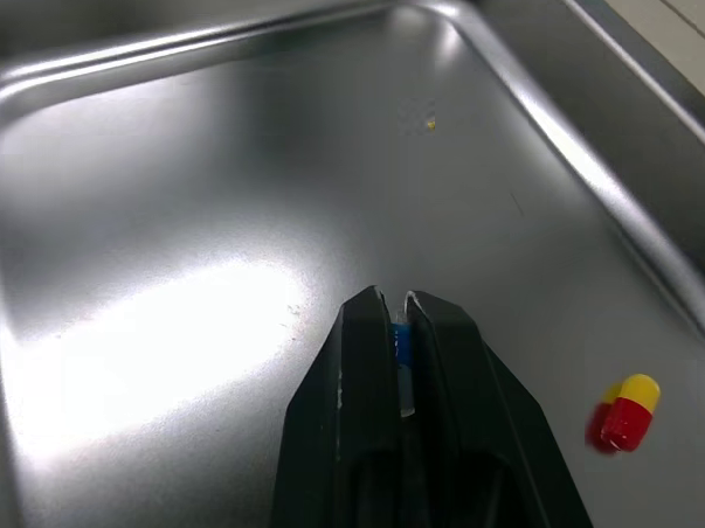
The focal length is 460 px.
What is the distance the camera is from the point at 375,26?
0.165 metres

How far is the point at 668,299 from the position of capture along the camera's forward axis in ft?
0.405

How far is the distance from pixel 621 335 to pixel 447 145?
0.074m

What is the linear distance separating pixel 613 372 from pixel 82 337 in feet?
0.422

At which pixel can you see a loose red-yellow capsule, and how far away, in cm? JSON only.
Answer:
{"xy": [624, 410], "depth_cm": 10.7}

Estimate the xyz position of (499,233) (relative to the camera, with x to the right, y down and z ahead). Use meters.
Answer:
(0.042, -0.009, 0.129)

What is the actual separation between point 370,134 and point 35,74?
10.0cm

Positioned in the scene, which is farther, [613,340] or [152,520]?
[613,340]

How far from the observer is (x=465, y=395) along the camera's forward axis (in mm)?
64

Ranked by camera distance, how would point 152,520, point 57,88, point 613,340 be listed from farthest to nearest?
point 57,88, point 613,340, point 152,520

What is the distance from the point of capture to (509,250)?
0.415ft

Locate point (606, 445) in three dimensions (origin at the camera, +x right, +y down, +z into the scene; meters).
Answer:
(0.059, 0.042, 0.104)

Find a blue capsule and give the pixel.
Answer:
(398, 345)

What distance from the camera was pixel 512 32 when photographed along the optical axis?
0.155 metres

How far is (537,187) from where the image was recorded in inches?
5.42

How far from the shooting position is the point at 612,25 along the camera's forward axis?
141 mm

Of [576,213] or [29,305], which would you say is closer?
[29,305]

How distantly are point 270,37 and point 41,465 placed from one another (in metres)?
0.139

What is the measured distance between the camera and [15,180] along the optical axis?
0.124 m
